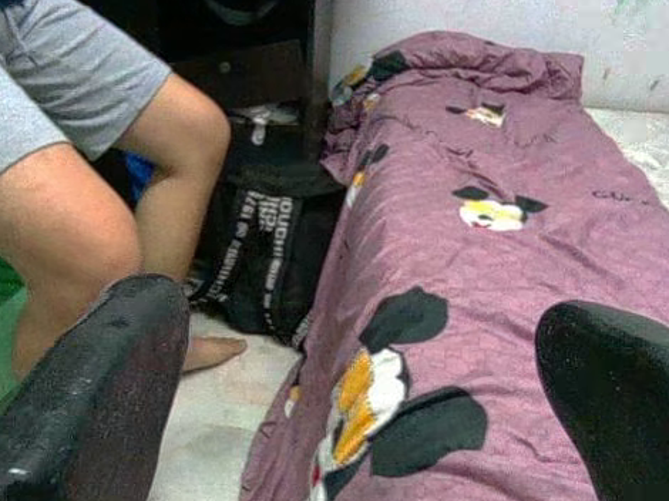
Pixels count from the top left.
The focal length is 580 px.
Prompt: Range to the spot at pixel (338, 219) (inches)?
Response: 47.5 inches

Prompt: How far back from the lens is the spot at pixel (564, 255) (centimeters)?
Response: 71.6 centimeters

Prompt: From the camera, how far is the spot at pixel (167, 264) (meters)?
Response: 0.954 meters

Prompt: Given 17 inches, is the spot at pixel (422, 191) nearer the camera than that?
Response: no

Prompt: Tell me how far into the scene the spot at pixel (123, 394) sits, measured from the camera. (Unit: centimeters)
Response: 7.1 centimeters

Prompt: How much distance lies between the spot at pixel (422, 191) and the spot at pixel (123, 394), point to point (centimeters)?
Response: 83.4 centimeters

